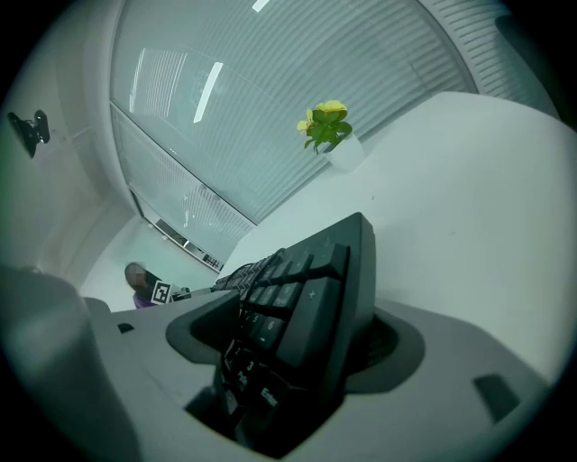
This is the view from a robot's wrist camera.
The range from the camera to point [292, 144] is 41.8 centimetres.
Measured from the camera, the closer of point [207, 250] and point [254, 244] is point [254, 244].
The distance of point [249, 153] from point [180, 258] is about 221.8 centimetres.
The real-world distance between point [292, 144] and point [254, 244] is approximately 38.5 centimetres.
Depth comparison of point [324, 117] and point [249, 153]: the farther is point [249, 153].
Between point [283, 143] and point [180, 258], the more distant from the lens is point [180, 258].
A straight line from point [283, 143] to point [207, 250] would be 129.4 centimetres long.
